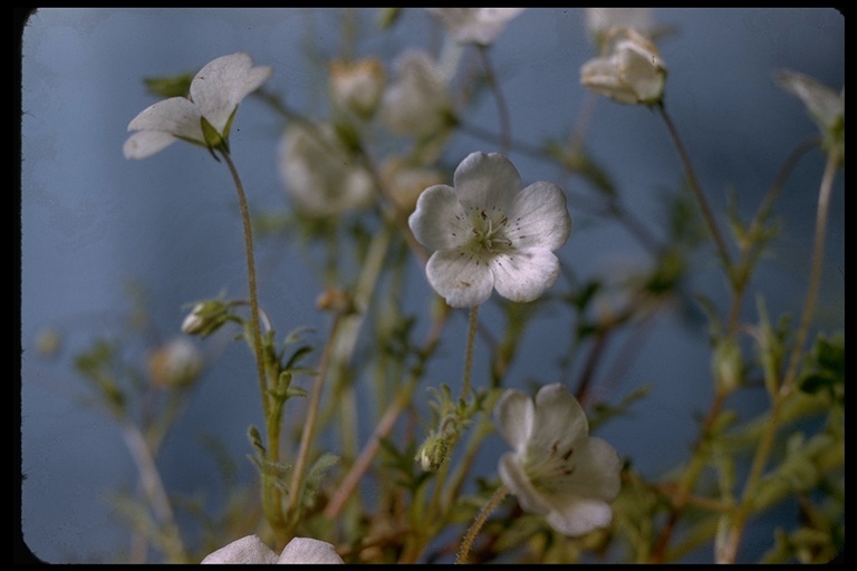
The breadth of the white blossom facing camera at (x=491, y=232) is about 2 centimeters.
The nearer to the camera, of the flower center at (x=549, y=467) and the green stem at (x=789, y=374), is the flower center.
